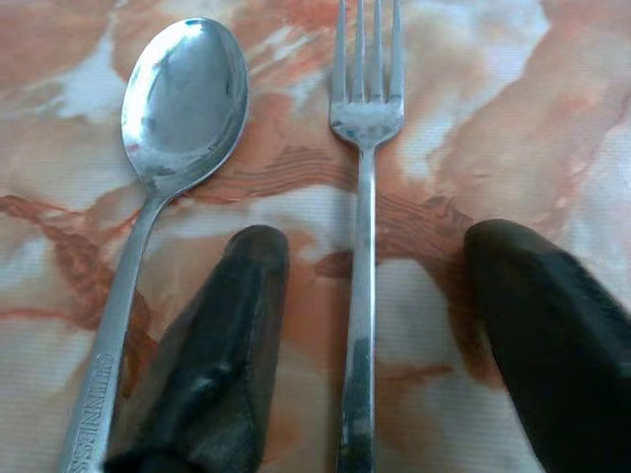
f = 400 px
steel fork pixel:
(365, 188)
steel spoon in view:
yes
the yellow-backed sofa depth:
no yellow-backed sofa in view
